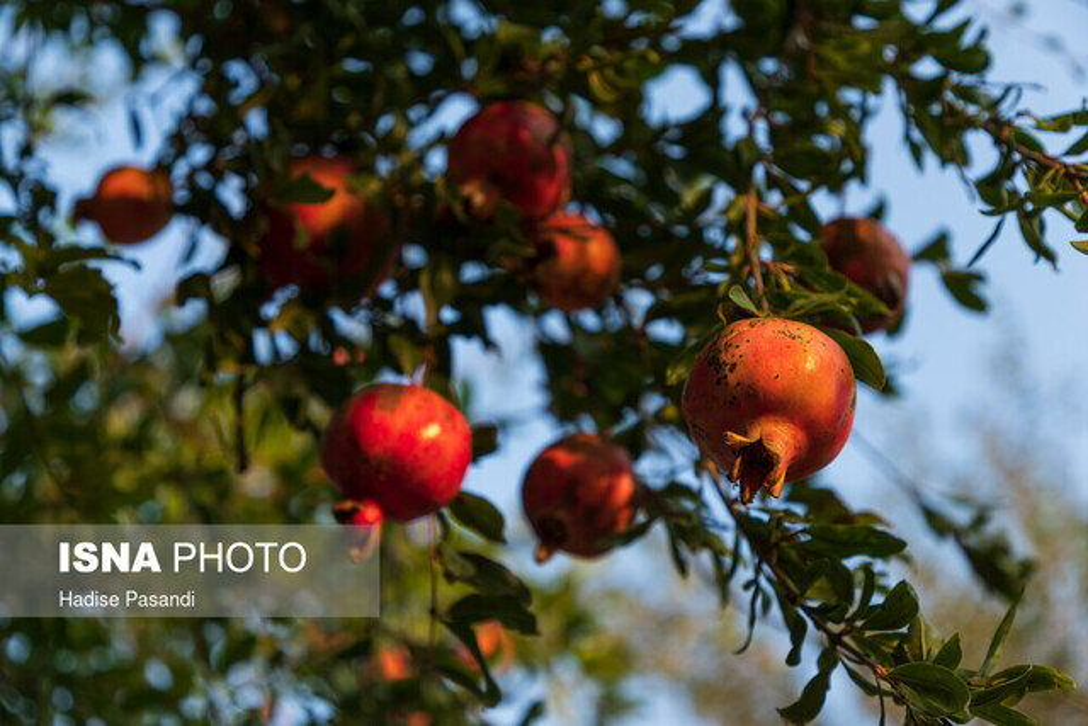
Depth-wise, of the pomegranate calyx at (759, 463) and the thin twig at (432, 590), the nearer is the pomegranate calyx.
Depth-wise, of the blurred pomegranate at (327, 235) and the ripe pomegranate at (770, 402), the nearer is the ripe pomegranate.
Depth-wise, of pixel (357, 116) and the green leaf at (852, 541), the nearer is the green leaf at (852, 541).
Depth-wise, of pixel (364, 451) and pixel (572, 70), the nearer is pixel (364, 451).
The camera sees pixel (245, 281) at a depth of 106.4 centimetres.
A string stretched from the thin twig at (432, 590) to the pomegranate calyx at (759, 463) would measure 28.5 centimetres.
